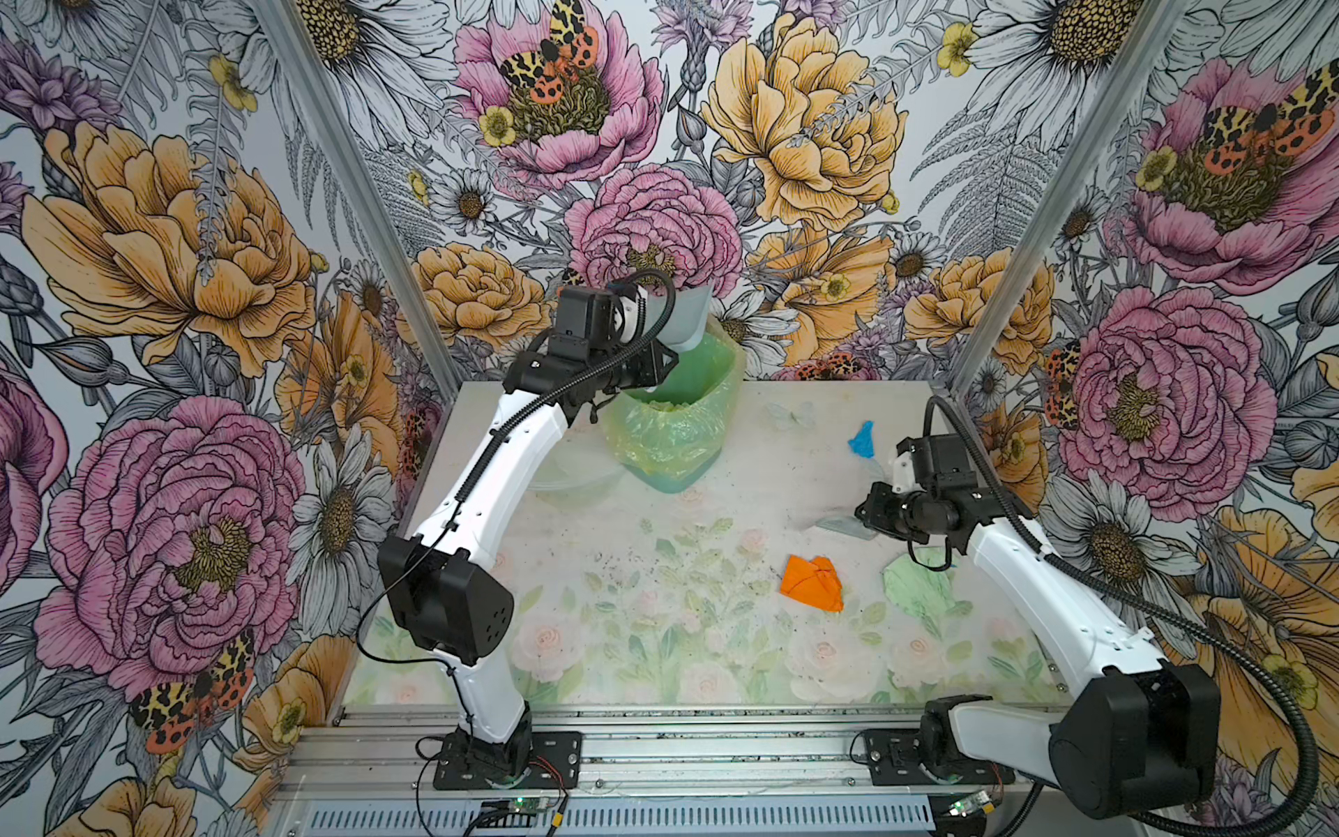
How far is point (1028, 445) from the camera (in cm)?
104.8
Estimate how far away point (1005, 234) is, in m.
1.00
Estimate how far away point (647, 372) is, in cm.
69.7
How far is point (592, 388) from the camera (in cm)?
59.2
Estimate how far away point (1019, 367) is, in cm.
106.5
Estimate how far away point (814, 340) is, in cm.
117.7
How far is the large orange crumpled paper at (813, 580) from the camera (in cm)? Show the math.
Real span: about 10.4 cm
Endpoints: (783, 573), (843, 588)
Span in the image = sqrt((843 - 783)^2 + (588 - 573)^2) = 62 px
Focal length: about 530 px
Depth = focal length * real span / span in the image = 530 * 10.4 / 62 = 88.9 cm
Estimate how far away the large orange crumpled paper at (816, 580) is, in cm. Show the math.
Real span: about 9.3 cm
Endpoints: (809, 605), (822, 556)
Span in the image = sqrt((822 - 809)^2 + (605 - 556)^2) = 51 px
Depth = focal length * real span / span in the image = 530 * 9.3 / 51 = 96.6 cm
